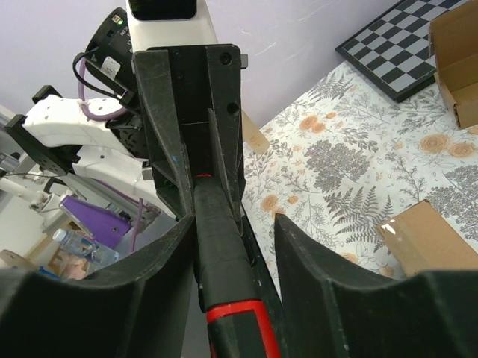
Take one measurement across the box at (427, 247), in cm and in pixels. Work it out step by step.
Real size ≈ 5.8 cm
Opposite edges: (401, 264), (454, 230)
Size in the image = sqrt((454 - 401)^2 + (264 - 230)^2) = 63 px
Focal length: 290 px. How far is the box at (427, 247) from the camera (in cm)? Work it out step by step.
Depth = focal length * real size / size in the image = 290 * 5.8 / 63 = 26.7 cm
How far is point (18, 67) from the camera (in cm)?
62.7
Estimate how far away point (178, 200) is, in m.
0.202
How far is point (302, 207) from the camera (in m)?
0.543
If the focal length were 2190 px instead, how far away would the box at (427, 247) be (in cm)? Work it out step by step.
Depth = focal length * real size / size in the image = 2190 * 5.8 / 63 = 201.6 cm
